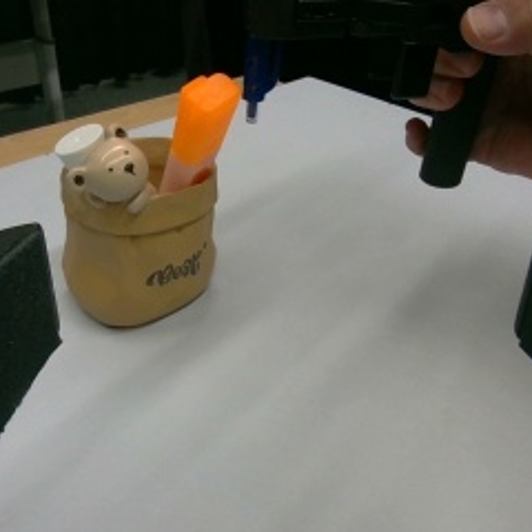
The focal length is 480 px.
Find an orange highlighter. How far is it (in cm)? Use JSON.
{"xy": [211, 94], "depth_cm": 19.6}
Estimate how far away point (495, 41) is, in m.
0.181
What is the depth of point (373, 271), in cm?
32.3
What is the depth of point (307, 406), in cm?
23.0
